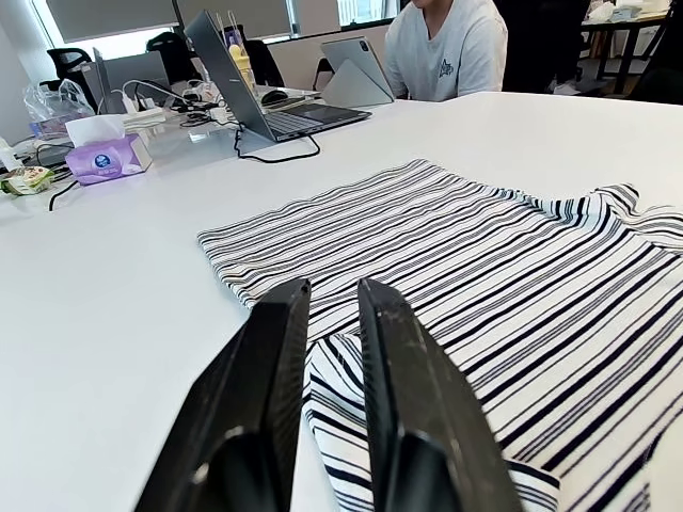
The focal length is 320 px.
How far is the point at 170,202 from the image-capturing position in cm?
47.6

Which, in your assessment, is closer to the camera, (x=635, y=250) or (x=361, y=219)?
(x=635, y=250)

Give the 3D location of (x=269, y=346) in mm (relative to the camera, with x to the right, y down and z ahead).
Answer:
(-15, 15, 66)

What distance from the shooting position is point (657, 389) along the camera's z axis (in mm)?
168

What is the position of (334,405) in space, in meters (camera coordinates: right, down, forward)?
(-0.005, 0.075, 0.182)

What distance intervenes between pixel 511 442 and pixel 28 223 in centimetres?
67.0

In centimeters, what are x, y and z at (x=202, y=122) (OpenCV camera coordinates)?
(-41.8, -44.7, 95.4)

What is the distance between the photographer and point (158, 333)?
25.5 centimetres

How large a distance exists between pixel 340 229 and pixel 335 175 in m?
0.162

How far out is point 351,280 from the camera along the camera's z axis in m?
0.273

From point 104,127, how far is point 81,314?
0.503 m

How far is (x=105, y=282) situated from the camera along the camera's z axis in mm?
326

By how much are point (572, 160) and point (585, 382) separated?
36.0 cm

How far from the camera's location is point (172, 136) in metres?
0.850

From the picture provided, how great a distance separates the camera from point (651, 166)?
14.85 inches

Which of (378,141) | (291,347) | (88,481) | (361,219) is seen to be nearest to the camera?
(291,347)

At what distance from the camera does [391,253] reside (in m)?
0.299

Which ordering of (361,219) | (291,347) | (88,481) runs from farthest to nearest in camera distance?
(361,219) → (88,481) → (291,347)

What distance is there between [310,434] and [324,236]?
0.207 meters

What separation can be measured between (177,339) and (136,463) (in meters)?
0.090

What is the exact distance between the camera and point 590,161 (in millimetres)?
410

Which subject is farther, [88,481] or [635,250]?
[635,250]
